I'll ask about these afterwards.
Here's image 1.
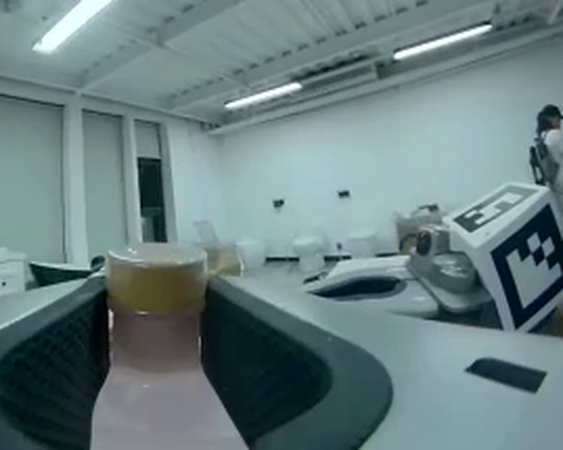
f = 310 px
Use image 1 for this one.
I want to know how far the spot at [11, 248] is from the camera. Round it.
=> 9ft
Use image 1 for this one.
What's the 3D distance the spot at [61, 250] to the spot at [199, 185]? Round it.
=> 10ft
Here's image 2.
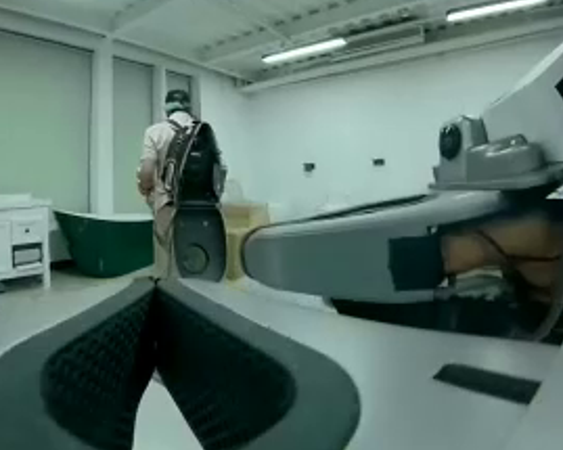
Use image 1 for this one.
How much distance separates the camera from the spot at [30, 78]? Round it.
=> 9ft
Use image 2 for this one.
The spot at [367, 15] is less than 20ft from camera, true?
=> yes
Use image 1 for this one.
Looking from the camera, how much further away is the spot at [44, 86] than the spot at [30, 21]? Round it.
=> 4ft
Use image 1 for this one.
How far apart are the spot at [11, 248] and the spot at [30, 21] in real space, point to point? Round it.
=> 9ft
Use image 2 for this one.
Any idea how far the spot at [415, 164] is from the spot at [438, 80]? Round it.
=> 4ft
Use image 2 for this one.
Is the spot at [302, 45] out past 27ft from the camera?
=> no
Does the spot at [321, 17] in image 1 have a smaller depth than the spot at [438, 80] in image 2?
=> yes
